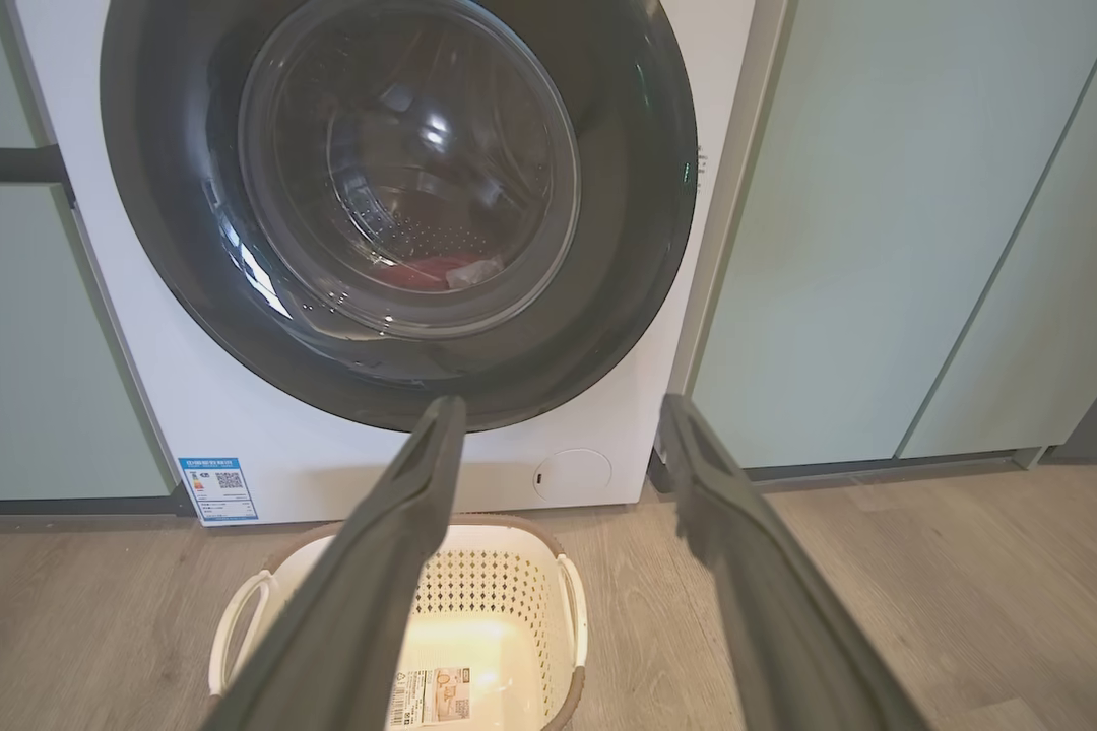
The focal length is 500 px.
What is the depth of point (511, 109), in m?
0.466
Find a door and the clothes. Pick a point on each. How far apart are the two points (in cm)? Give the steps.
Door: at (641, 203), depth ~ 49.0 cm
Clothes: at (428, 273), depth ~ 54.4 cm
Offset across the image ~ 23.2 cm
Depth offset = 54.4 - 49.0 = 5.4 cm
Straight-line distance = sqrt(offset across the image**2 + depth offset**2) = sqrt(23.2**2 + 5.4**2) = 23.8 cm
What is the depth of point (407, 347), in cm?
54.5
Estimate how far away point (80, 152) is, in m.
0.415
